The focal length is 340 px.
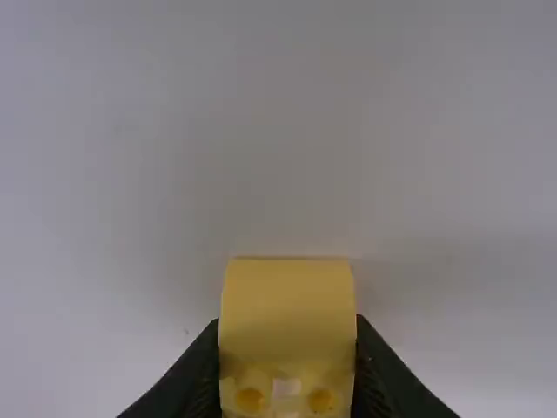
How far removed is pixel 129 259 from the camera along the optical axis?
0.095 metres

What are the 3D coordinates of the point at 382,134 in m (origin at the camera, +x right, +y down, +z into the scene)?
(0.021, -0.017, 0.074)

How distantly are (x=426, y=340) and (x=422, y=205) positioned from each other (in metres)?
0.054

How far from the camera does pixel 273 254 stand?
93 mm

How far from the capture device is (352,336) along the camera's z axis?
0.079 metres

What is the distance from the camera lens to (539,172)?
0.078m

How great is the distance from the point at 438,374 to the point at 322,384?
0.067 metres

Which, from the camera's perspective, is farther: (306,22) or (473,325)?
(473,325)

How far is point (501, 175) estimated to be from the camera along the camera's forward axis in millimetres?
78

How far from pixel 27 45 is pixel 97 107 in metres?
0.016

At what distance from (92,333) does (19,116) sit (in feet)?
0.245

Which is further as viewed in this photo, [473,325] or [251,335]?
[473,325]

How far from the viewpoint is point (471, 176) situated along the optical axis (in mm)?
79

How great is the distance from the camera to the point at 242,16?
0.062 meters

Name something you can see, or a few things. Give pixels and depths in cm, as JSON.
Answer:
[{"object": "yellow block", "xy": [287, 301], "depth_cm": 8.0}]

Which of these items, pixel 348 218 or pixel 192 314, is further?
pixel 192 314

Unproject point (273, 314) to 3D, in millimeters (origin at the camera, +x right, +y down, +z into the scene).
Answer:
(-3, 24, 79)

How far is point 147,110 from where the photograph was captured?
7.2 cm
